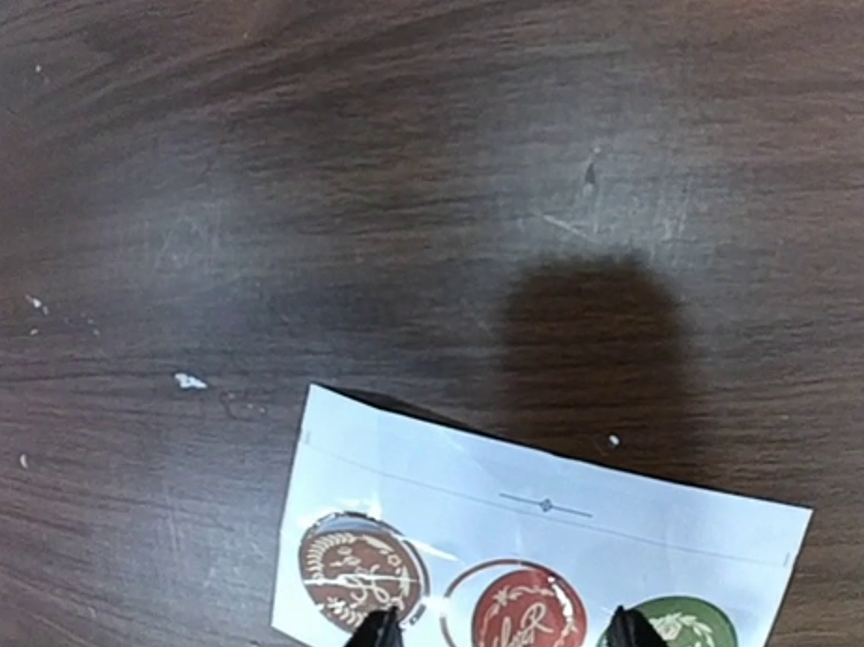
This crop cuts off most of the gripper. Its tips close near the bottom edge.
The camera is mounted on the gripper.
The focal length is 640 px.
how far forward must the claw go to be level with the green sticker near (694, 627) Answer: It's 2.3 cm.
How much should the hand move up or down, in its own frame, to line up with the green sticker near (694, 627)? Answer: Move 2.9 cm down.
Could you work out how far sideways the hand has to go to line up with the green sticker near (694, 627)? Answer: Around 4.3 cm right.
